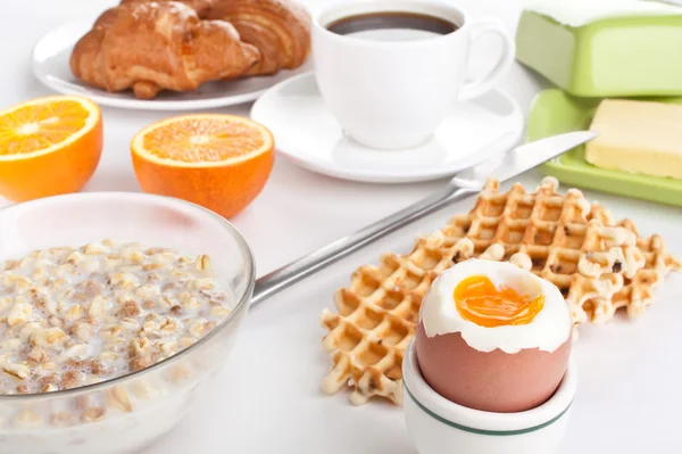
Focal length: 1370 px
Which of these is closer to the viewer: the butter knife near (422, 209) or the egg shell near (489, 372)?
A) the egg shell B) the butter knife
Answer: A) the egg shell
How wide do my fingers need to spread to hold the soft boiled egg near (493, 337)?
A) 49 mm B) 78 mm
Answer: A) 49 mm
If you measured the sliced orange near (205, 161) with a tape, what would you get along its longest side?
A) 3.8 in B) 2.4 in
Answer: B) 2.4 in
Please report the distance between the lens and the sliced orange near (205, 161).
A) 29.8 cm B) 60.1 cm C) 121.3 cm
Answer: B) 60.1 cm
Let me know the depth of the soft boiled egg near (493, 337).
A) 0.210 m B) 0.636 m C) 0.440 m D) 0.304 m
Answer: C) 0.440 m
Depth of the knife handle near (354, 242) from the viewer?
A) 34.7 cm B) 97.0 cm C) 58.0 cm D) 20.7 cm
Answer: C) 58.0 cm
